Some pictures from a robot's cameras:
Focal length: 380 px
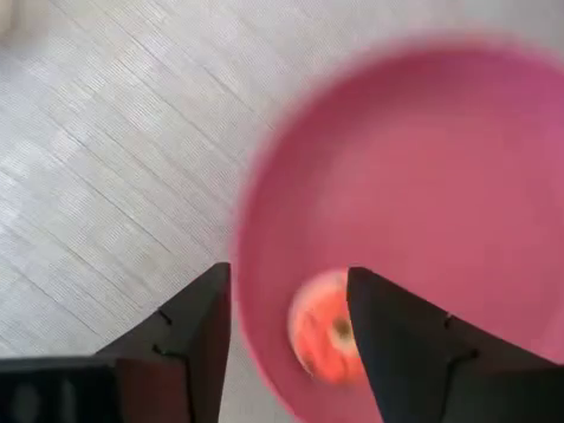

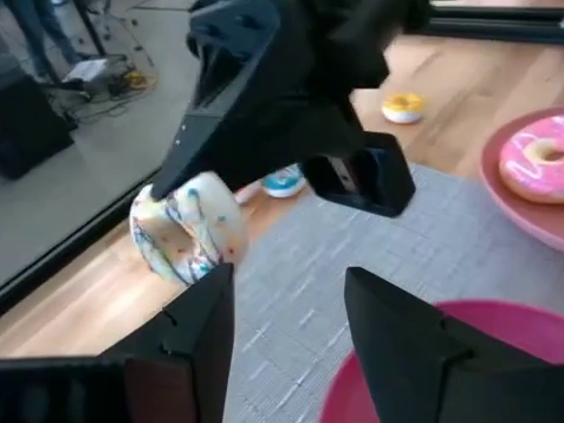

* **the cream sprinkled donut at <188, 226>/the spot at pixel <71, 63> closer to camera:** the cream sprinkled donut at <188, 226>
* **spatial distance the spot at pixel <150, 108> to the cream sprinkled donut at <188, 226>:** 279.5cm
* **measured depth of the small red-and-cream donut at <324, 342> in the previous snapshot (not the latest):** 17.6cm
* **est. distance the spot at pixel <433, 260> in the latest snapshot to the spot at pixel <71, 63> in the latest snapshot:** 362.8cm
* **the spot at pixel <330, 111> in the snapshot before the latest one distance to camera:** 17.1cm
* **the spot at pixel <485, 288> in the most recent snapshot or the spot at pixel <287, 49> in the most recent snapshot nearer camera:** the spot at pixel <287, 49> in the most recent snapshot
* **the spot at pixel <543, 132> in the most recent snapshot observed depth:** 33.4cm
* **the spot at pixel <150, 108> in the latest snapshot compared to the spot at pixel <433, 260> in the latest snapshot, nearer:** the spot at pixel <433, 260> in the latest snapshot
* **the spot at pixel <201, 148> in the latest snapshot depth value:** 13.5cm
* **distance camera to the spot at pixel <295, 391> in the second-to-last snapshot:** 17.1cm
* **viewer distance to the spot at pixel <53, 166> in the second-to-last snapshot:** 17.8cm
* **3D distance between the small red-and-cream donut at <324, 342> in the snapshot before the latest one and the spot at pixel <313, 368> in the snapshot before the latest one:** 1.3cm
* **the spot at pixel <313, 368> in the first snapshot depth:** 17.6cm
